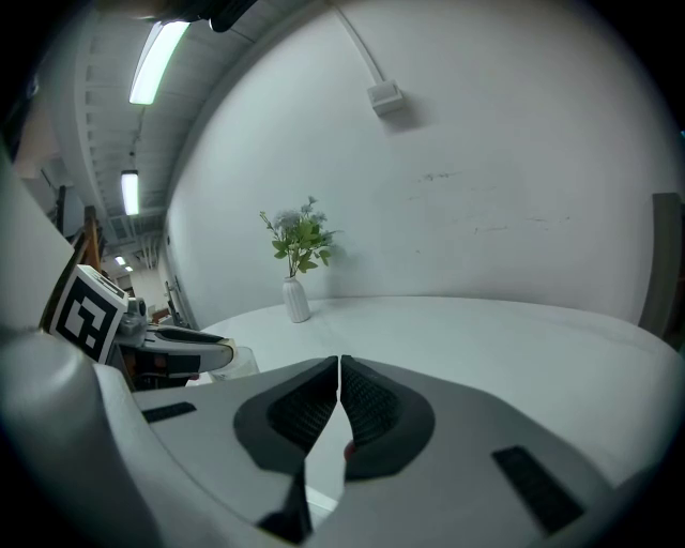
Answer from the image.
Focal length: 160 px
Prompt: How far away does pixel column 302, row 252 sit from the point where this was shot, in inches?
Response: ~16.6 inches

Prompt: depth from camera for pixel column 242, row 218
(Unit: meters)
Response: ~0.722 meters

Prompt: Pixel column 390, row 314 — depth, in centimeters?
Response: ~36.8 centimeters

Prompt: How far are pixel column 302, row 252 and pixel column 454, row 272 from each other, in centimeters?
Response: ~40.0 centimeters

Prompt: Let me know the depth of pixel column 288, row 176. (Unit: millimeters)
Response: ~527 millimeters

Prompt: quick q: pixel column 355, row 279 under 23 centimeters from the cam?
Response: no

